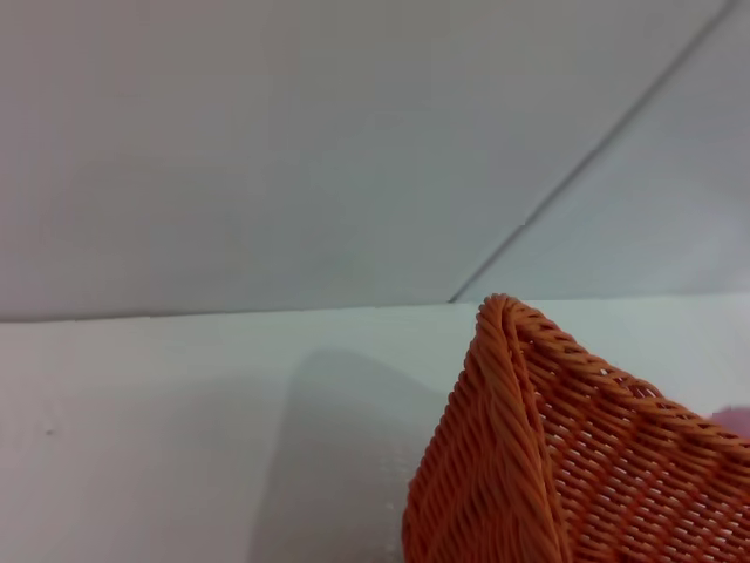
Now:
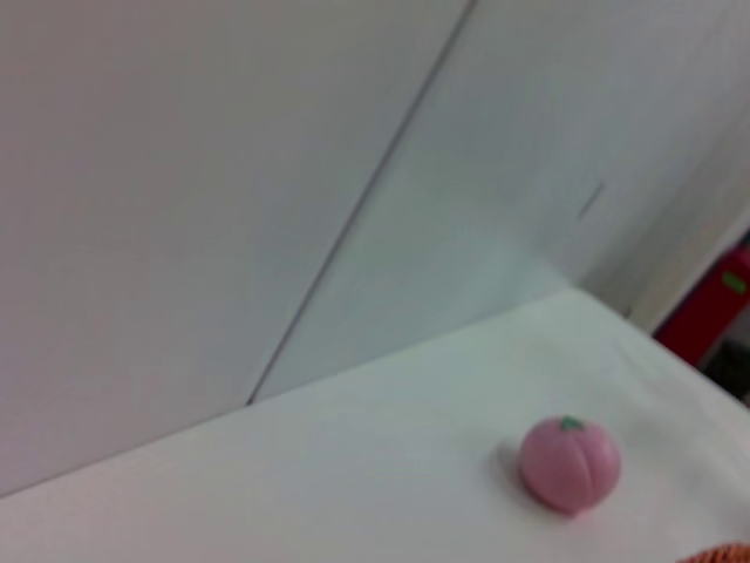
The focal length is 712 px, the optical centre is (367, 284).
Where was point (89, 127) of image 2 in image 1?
out of view
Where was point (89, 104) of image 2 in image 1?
out of view
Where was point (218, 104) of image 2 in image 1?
out of view
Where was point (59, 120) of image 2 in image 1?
out of view
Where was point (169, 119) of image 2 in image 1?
out of view
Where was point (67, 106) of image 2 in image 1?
out of view
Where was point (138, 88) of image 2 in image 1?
out of view
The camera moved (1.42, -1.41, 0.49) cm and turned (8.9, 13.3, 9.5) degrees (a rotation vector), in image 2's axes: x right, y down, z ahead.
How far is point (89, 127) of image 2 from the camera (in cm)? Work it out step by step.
In image 1: out of view, so can't triangulate
Depth ≈ 25.4 cm
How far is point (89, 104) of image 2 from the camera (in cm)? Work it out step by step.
In image 1: out of view, so can't triangulate
Depth ≈ 24.8 cm
